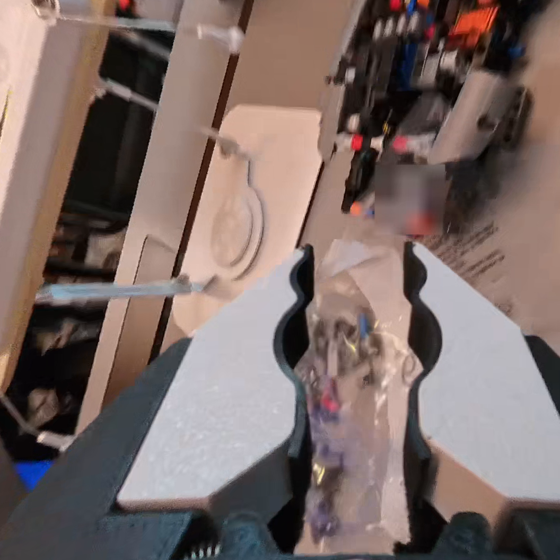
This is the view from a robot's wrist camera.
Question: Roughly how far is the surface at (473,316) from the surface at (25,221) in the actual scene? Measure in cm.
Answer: approx. 25.9 cm

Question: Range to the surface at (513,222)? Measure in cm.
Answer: approx. 20.4 cm

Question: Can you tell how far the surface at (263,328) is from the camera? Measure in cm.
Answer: approx. 9.7 cm

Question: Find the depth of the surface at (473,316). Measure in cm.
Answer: approx. 9.2 cm

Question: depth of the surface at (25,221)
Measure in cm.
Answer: approx. 27.3 cm

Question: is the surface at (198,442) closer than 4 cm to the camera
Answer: nope

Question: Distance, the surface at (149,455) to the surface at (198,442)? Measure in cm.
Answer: approx. 0.7 cm

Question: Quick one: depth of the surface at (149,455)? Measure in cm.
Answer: approx. 7.3 cm

